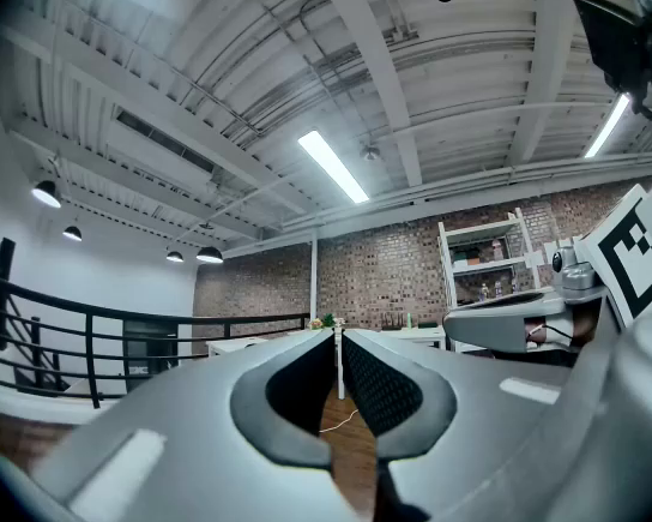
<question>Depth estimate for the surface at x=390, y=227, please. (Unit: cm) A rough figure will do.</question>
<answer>284 cm</answer>
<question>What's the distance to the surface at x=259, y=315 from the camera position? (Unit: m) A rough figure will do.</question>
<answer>4.09 m</answer>
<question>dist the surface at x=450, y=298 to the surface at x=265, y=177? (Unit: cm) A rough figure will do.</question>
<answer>305 cm</answer>
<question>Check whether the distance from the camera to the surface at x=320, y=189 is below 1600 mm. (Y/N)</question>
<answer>N</answer>
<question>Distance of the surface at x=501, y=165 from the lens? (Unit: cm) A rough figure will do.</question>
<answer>185 cm</answer>
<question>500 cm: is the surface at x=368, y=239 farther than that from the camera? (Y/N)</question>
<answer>N</answer>
